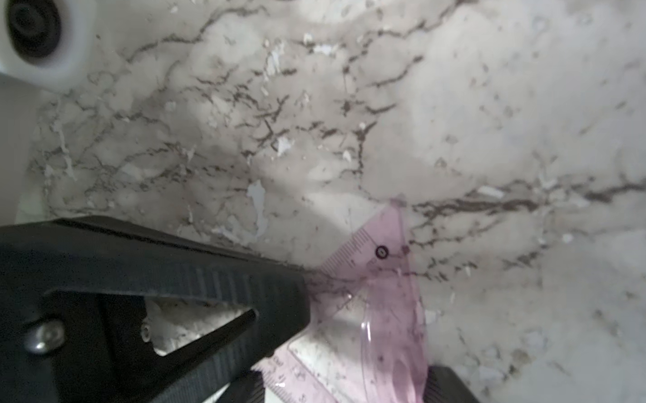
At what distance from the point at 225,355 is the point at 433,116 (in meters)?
0.084

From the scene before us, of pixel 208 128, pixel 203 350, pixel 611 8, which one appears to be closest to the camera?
pixel 611 8

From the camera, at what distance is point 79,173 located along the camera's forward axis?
0.146 m

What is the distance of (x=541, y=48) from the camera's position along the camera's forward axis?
72 millimetres

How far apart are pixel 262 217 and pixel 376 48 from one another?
63 millimetres

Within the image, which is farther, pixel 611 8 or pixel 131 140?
pixel 131 140

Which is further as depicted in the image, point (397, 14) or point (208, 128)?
point (208, 128)

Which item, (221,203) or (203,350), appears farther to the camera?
(221,203)

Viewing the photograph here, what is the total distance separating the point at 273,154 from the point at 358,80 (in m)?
0.036

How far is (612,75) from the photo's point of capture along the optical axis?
0.221 ft

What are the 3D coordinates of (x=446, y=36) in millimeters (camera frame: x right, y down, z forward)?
(32, -40, 79)

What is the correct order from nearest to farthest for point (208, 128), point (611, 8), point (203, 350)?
point (611, 8) < point (203, 350) < point (208, 128)

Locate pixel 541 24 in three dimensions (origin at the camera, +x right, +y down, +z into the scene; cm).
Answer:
(5.1, -3.9, 7.1)

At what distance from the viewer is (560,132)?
0.073 m

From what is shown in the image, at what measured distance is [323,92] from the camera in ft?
0.311

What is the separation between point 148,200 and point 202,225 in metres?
0.029

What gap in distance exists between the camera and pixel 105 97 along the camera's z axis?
0.434 ft

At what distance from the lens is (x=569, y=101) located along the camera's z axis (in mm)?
71

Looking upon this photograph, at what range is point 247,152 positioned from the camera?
10.9 centimetres

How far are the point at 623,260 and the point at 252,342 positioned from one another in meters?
0.097

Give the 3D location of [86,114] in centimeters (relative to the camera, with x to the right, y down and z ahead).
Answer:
(-10.2, -3.5, 13.8)

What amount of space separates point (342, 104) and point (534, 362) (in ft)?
0.290

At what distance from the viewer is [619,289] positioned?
0.235ft
